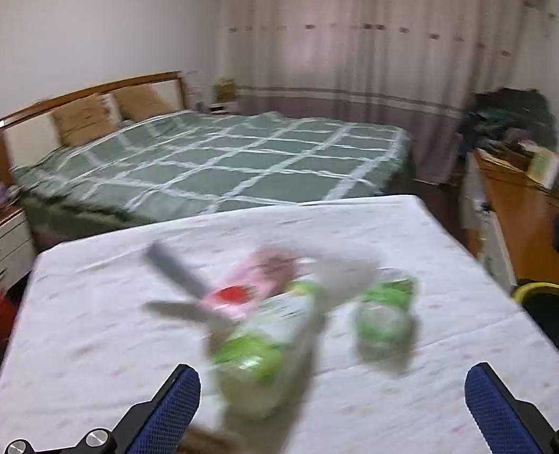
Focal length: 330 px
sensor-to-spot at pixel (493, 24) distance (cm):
205.4
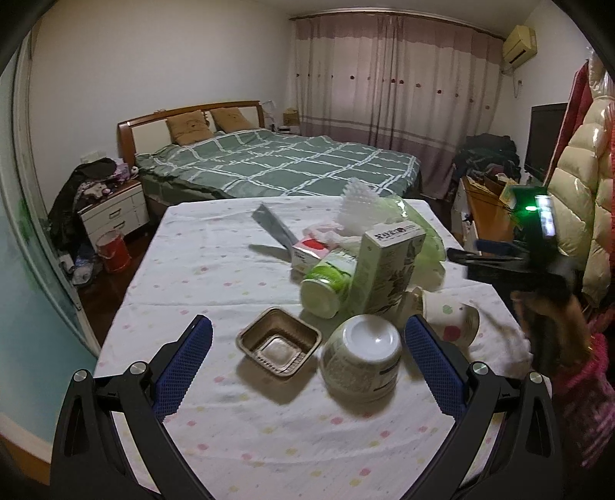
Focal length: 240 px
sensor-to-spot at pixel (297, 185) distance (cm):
114.7
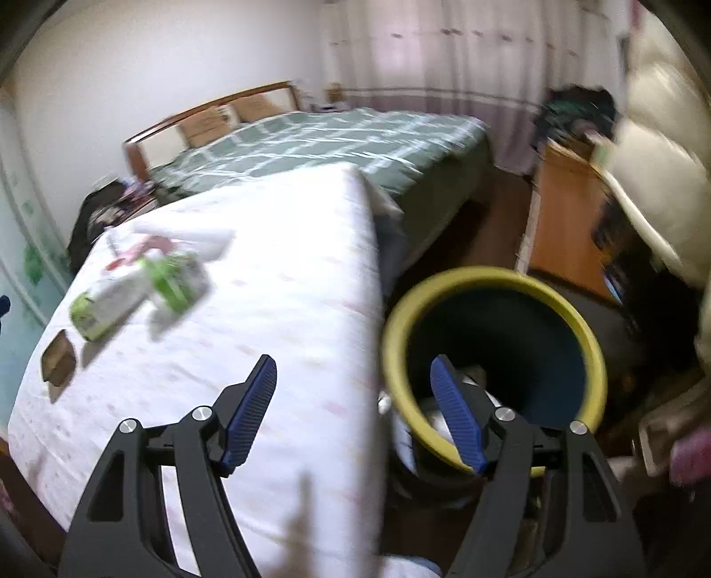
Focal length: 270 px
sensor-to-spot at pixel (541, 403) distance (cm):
26.3
